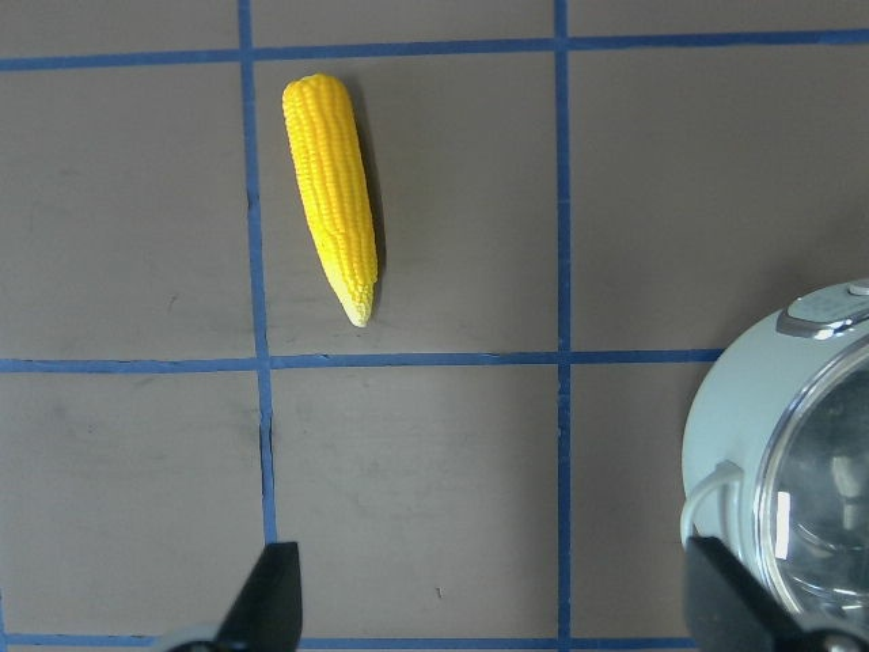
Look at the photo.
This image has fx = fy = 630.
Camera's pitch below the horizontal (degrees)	84
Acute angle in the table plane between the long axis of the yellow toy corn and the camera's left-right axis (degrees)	80
